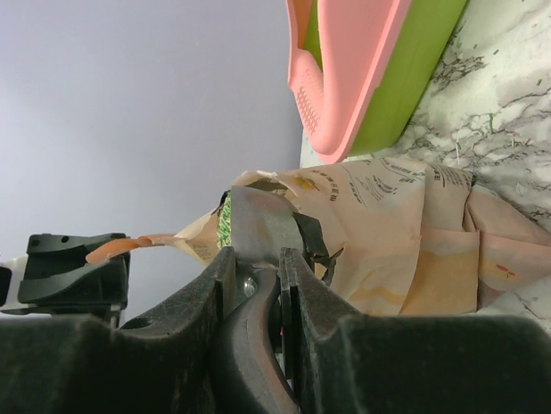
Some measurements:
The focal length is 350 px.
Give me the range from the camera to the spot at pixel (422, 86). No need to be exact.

Approx. 375mm.

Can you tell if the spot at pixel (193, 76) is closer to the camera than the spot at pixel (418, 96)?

Nope.

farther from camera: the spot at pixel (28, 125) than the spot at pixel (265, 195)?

Yep.

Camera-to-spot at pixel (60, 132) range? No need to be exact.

Approx. 763mm.

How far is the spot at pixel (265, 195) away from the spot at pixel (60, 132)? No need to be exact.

Approx. 768mm.

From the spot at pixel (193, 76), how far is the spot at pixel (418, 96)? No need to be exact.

Approx. 563mm.

